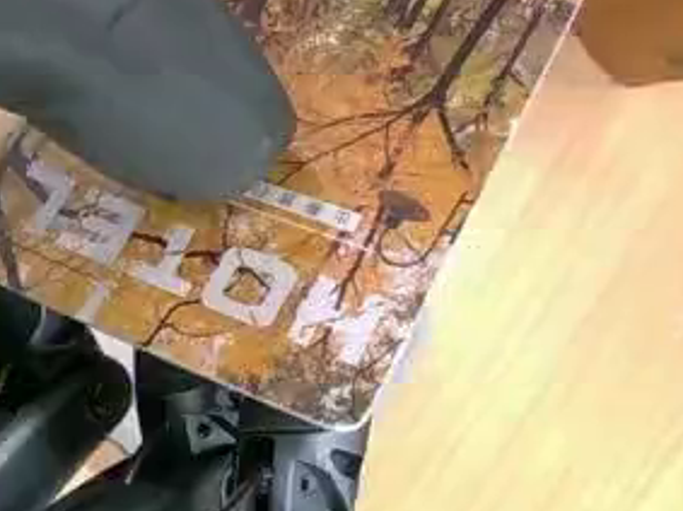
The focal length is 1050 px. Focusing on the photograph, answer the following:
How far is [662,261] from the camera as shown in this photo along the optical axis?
39.0cm

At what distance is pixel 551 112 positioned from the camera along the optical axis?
369 mm

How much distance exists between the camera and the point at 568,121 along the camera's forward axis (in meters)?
0.372

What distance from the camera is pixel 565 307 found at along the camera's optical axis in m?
0.369

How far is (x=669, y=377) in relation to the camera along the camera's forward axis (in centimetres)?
39.2

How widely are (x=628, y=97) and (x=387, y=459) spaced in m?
0.158

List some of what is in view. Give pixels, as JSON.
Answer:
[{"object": "card", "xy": [324, 112]}]

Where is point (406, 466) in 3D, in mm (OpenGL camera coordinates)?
(21, -69, -338)

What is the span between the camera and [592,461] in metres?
0.374

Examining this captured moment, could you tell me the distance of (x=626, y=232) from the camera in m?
0.382

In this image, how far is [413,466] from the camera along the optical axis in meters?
0.339

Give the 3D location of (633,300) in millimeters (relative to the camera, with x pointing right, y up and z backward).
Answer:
(104, -17, -384)
